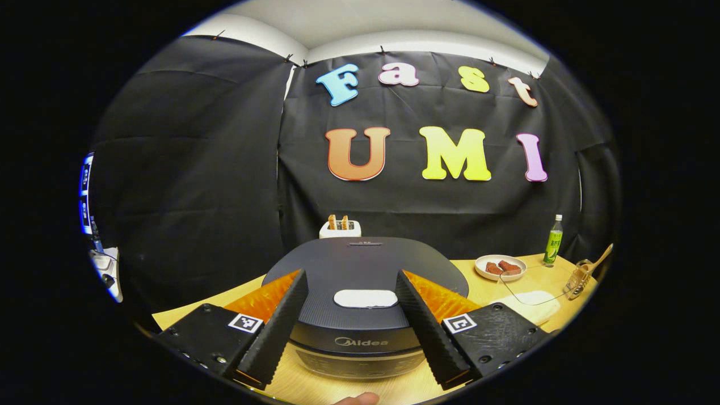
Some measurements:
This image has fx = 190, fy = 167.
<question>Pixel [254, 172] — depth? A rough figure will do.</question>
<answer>73 centimeters</answer>
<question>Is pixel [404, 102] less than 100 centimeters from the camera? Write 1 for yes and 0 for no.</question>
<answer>1</answer>
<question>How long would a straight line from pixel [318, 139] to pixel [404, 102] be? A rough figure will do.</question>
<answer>48 centimeters</answer>
